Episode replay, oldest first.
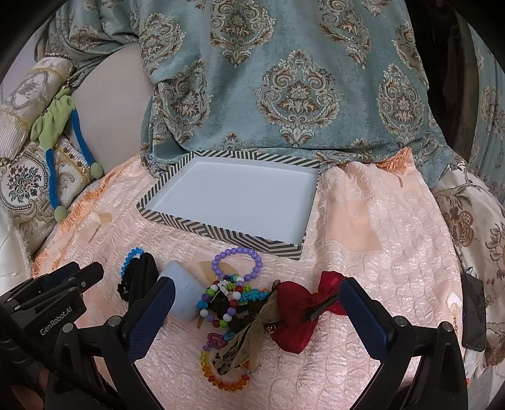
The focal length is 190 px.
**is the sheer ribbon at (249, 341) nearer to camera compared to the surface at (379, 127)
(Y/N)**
Y.

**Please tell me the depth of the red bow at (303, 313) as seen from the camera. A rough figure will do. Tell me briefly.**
Estimated at 173mm.

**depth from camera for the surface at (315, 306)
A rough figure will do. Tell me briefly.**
Roughly 178mm.

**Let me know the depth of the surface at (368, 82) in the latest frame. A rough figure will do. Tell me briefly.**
About 316mm.

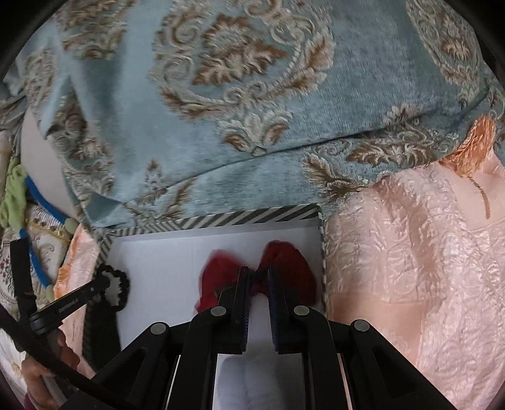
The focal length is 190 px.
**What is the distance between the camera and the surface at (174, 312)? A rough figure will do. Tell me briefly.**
Around 183mm.

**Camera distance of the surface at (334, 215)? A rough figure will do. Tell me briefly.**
Depth: 162mm.

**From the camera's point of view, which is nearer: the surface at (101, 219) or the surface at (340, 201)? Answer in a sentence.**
The closer one is the surface at (340, 201).

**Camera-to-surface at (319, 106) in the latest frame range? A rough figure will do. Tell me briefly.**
Looks like 163mm.

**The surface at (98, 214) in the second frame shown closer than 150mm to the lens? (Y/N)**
N.

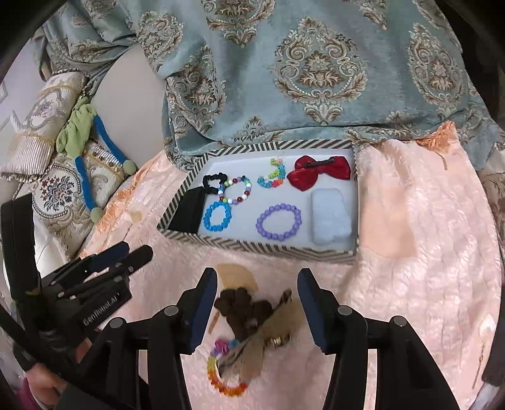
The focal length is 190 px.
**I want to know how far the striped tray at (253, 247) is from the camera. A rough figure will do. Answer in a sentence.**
That's 249mm.

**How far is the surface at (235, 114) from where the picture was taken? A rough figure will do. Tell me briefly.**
438mm, roughly.

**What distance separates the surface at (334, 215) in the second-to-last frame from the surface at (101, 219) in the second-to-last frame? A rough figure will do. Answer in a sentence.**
It's about 435mm.

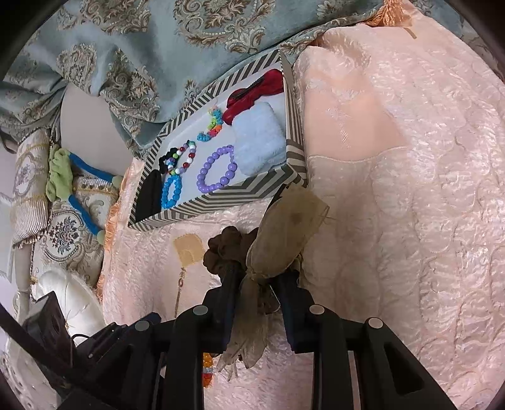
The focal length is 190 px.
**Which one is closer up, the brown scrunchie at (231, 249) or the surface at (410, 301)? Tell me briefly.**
Looks like the surface at (410, 301).

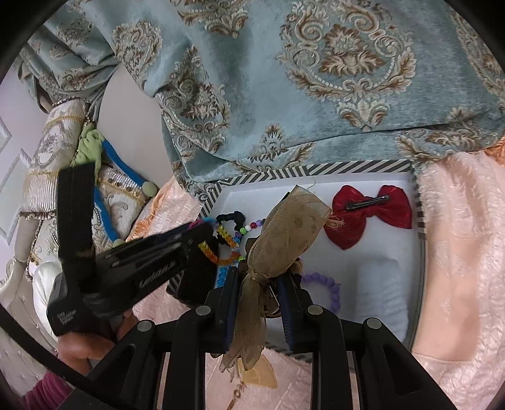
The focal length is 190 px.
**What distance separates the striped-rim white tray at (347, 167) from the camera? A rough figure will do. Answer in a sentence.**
It's 224mm away.

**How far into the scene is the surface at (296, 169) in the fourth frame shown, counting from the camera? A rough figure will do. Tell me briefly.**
Somewhere near 130mm.

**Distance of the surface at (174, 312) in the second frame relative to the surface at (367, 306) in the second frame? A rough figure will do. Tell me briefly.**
Roughly 186mm.

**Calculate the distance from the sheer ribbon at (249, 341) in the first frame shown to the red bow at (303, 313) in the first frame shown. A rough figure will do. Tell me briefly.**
Roughly 60mm.

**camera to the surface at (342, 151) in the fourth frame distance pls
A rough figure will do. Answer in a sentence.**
It's about 133mm away.

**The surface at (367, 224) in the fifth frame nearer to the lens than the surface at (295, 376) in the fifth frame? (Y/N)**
N.

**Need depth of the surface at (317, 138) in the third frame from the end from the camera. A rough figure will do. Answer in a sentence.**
Its depth is about 371mm.

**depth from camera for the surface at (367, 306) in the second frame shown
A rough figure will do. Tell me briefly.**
Close to 114mm.

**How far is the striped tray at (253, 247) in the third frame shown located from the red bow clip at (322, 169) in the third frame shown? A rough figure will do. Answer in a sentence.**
That's roughly 182mm.

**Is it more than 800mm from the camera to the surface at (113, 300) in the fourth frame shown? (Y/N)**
N.

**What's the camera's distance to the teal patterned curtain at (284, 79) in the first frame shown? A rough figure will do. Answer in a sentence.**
The depth is 383mm.

